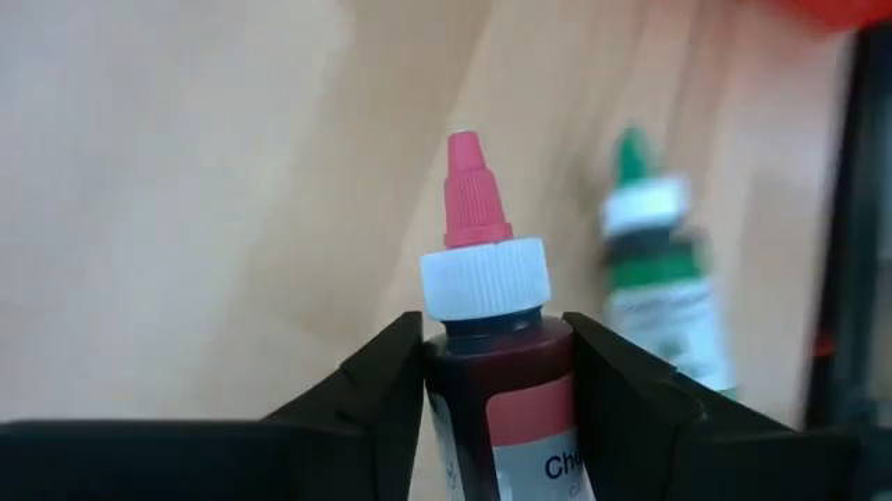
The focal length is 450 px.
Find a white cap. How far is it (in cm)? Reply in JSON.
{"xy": [484, 280], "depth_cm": 8.3}
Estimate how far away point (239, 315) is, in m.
0.153
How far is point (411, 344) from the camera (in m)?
0.085
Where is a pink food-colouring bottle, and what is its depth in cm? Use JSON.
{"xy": [499, 355], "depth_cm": 7.9}
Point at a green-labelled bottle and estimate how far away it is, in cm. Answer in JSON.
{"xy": [661, 312], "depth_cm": 15.6}
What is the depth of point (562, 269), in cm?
18.6
